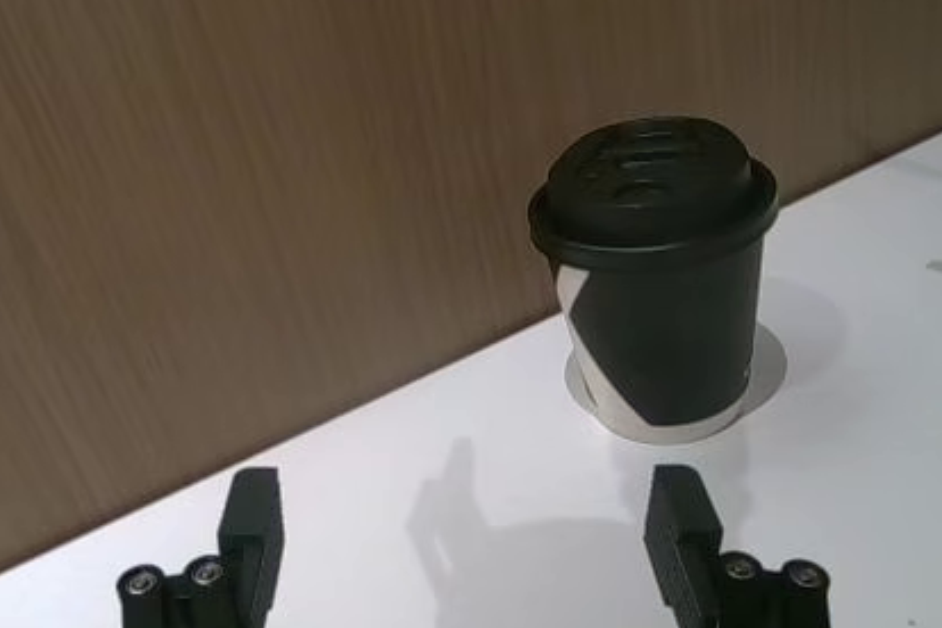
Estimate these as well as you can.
**Question:** What would the cup measure tip to tip in m?
**Answer:** 0.125 meters

**Question:** What's the grasp width for the cup in m?
**Answer:** 0.074 meters

**Question:** distance from camera to the cup in m?
**Answer:** 0.295 meters

